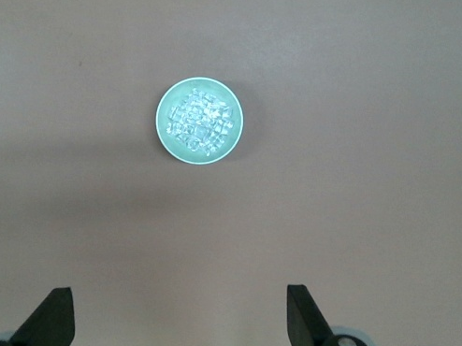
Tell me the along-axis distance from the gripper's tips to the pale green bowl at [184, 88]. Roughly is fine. 42 cm.
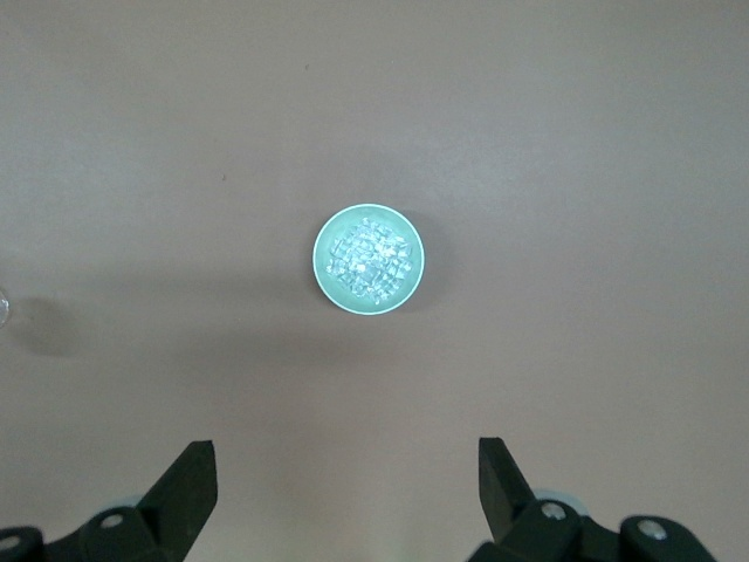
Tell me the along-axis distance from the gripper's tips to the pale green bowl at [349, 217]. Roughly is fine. 41 cm.
